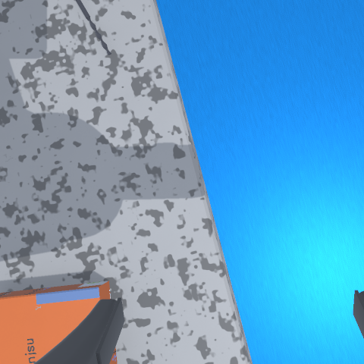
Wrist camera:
Could you work out how far sideways the hand needs to shift to line up with the drill bit? A rough figure will do. Tell me briefly.

That's 9 centimeters to the left.

Compute the distance along the gripper's forward axis from the finger tips to the drill bit. A rough figure will do. Tell me briefly.

19 centimeters in the pointing direction.

Should the arm shift up or down, in the image from its camera, to be aimed at the drill bit? Tell me briefly.

That's a move up.

